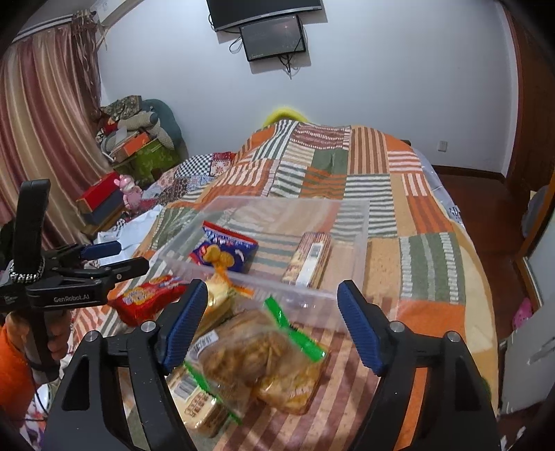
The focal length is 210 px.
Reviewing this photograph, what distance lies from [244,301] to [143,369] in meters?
0.138

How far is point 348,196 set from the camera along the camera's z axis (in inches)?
19.53

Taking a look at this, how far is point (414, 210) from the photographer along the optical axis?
35.8 centimetres

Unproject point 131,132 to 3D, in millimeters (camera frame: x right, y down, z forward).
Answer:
(-1141, -801, 1347)

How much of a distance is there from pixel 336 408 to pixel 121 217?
118.7cm

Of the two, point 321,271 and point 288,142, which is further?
point 288,142

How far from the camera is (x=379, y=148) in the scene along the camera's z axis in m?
0.566

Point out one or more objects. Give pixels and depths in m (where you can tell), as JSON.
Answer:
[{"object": "clear plastic bin", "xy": [361, 222]}, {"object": "yellow-orange pack", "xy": [217, 295], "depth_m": 0.181}, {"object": "pink toy", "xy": [130, 187], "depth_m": 0.940}, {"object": "blue snack bag", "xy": [229, 250], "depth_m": 0.283}, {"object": "red snack bag", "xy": [149, 298], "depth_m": 0.208}, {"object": "long biscuit pack", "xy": [309, 258], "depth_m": 0.270}]

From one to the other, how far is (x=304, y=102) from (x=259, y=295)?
1478mm

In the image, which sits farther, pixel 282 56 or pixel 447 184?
pixel 447 184

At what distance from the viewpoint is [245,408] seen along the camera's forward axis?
0.109 metres

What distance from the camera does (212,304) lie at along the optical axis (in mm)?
172

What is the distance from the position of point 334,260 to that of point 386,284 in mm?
84

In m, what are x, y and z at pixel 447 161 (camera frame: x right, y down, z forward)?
(1.472, -0.574, 1.266)

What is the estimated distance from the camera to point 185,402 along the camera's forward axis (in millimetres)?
129

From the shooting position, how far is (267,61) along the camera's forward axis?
112.3cm

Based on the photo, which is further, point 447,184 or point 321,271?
point 447,184

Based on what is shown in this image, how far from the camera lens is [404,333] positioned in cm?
6.6
